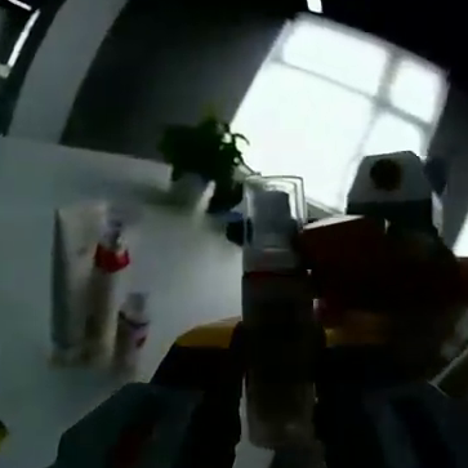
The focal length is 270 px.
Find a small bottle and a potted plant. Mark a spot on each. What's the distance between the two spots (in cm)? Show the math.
Small bottle: at (276, 297), depth: about 10.4 cm
Potted plant: at (203, 152), depth: about 97.8 cm
Offset in the image plane: about 33.4 cm
Depth offset = 97.8 - 10.4 = 87.4 cm
Distance = sqrt(offset in the image plane^2 + depth offset^2) = sqrt(33.4^2 + 87.4^2) = 93.6 cm
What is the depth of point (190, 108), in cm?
249.6
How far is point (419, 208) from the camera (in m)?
0.185
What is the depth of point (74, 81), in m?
2.009
